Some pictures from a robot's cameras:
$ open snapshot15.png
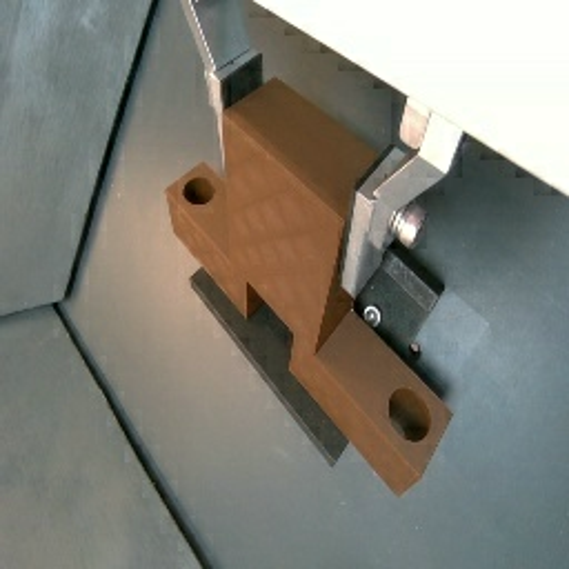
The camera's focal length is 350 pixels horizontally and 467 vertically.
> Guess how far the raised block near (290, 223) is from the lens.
133 mm
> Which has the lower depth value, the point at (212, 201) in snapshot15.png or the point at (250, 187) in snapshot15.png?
the point at (250, 187) in snapshot15.png
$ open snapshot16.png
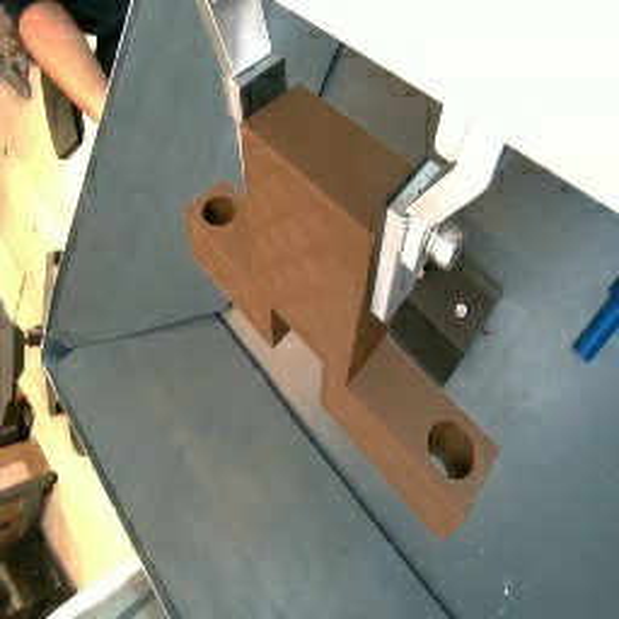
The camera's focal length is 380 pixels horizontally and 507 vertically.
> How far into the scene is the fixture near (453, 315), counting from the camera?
370 mm
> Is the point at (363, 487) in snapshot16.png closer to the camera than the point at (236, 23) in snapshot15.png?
nope
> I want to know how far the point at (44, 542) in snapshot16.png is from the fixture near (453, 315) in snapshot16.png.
1798 mm
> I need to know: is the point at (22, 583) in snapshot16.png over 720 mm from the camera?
yep
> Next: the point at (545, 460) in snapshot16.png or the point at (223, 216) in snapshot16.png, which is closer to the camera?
the point at (223, 216) in snapshot16.png
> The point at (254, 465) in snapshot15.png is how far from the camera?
247 mm
